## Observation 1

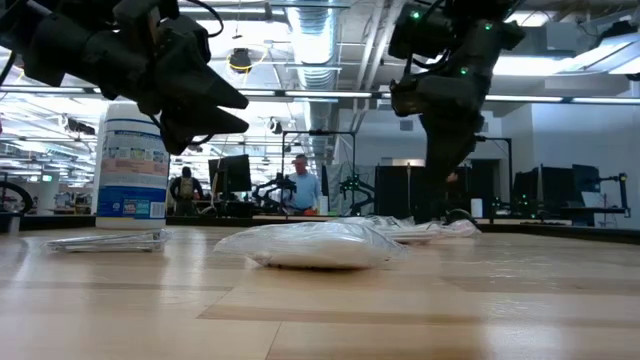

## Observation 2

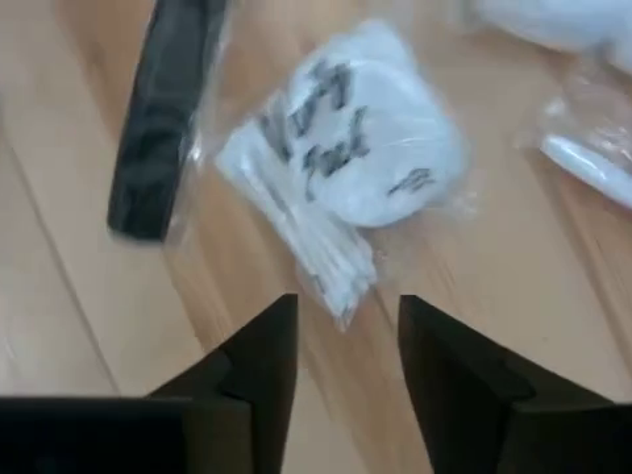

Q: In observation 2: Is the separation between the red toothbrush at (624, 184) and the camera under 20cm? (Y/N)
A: Y
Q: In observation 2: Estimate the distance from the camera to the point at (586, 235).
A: 17cm
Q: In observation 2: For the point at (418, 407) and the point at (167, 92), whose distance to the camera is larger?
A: The point at (167, 92)
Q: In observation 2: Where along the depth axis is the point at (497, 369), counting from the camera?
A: 7cm
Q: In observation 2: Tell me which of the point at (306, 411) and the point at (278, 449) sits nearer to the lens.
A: The point at (278, 449)
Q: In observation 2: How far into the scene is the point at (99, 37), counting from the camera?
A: 18cm
